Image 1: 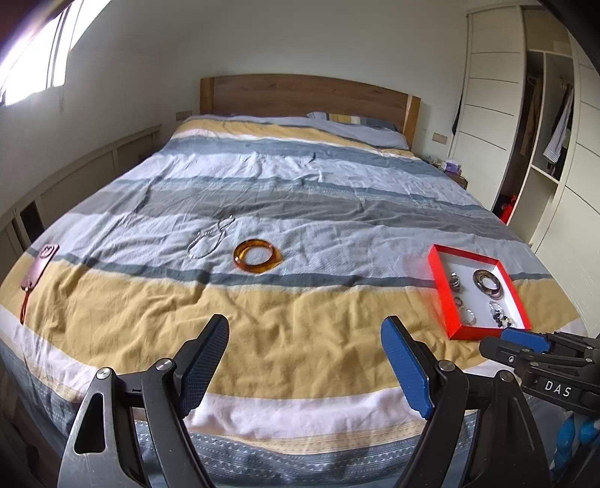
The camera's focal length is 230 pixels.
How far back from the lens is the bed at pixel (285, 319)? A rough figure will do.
12 inches.
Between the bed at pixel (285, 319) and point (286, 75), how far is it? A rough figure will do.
74 inches.
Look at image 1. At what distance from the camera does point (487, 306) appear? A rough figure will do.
14 inches.
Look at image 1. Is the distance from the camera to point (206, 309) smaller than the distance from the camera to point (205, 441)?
No.
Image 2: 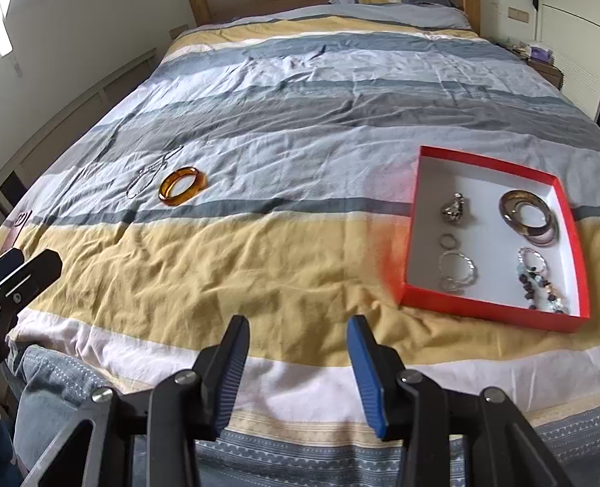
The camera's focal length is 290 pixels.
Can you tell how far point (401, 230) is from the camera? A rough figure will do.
12 inches.
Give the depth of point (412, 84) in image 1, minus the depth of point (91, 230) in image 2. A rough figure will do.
41 inches.
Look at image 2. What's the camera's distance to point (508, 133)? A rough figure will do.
15 inches.
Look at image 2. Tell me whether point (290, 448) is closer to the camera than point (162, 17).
Yes.
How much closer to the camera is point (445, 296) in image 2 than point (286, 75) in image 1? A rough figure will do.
47 inches.
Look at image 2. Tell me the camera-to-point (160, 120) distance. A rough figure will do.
25 inches.
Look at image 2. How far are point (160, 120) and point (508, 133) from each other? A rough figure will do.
30 inches.
